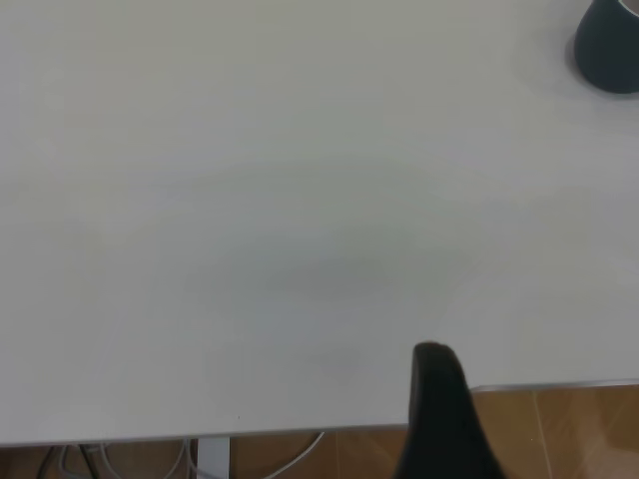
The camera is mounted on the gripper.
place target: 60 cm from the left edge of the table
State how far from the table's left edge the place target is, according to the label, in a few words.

60 cm

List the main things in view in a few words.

white tabletop, dark cup, black gripper finger, cables, brown floor

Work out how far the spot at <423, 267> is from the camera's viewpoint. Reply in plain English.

Roughly 18.7 inches from the viewpoint.

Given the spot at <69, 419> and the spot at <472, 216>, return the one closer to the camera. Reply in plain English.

The spot at <69, 419> is closest.

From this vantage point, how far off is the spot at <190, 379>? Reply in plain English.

Roughly 17.1 inches.

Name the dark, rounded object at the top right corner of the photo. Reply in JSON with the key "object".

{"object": "cup"}

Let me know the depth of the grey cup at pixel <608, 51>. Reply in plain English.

Looks like 20.6 inches.

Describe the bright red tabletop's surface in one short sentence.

The tabletop is white rather than red, and its surface looks plain and smooth.

